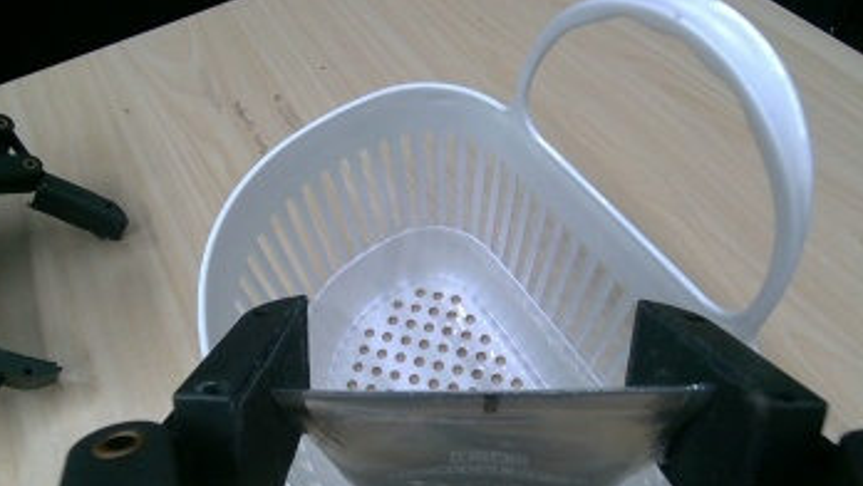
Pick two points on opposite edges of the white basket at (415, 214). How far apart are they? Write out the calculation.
True size ≈ 13.9 cm
Edges: (234, 192), (809, 192)
Apparent size = 809 − 234 = 575 px
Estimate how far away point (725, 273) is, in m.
0.249
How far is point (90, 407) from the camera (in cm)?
23.7
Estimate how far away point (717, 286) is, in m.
0.247
